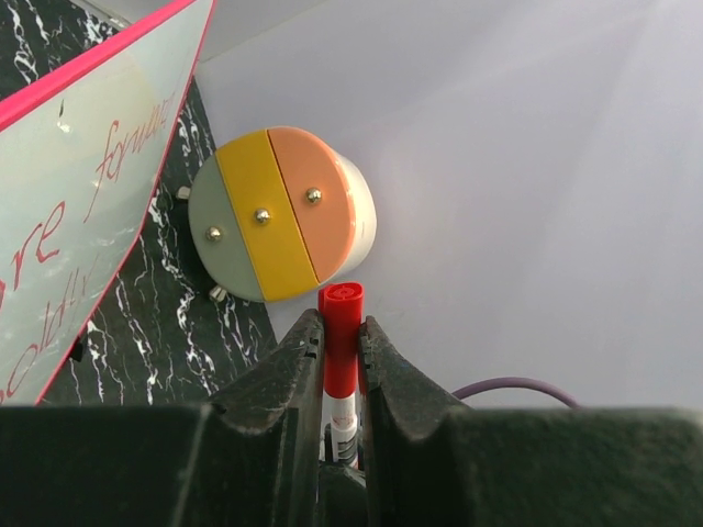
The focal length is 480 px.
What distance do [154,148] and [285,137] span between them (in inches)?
9.66

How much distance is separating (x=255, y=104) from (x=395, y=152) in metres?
0.288

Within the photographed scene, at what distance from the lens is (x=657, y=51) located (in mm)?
687

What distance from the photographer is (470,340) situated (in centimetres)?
78.2

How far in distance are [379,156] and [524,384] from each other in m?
0.447

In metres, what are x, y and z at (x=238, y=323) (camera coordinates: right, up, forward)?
(-0.178, -0.094, 0.747)

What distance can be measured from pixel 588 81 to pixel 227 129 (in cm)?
61.9

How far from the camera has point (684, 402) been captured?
688 millimetres

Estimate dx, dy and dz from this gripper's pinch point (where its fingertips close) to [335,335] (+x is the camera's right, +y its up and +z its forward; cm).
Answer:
(-0.1, -0.2, -1.0)

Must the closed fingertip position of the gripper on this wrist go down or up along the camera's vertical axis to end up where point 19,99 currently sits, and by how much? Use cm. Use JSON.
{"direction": "up", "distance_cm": 7.4}

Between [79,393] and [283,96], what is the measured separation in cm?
62.5

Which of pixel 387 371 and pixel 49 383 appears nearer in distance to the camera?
pixel 387 371

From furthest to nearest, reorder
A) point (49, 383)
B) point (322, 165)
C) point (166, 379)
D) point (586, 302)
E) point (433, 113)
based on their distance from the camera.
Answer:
point (433, 113)
point (586, 302)
point (322, 165)
point (166, 379)
point (49, 383)

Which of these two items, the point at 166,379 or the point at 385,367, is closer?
the point at 385,367

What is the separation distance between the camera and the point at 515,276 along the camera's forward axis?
0.757m

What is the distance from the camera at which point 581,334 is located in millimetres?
730

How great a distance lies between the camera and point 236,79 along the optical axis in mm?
901

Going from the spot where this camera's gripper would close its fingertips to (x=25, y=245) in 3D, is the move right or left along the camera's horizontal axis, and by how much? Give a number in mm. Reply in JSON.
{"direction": "left", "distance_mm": 141}

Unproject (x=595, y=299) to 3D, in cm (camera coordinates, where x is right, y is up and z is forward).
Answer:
(37.2, -5.4, 72.2)

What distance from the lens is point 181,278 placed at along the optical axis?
0.647 meters

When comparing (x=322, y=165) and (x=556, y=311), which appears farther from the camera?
(x=556, y=311)

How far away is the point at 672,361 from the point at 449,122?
496 millimetres

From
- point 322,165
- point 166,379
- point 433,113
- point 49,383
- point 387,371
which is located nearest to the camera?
point 387,371

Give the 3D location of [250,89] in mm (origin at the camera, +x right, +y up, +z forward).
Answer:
(-189, 328, 893)

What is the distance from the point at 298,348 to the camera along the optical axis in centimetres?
11.1

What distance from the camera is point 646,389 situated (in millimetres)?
704

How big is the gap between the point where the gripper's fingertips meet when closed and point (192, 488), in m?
0.111
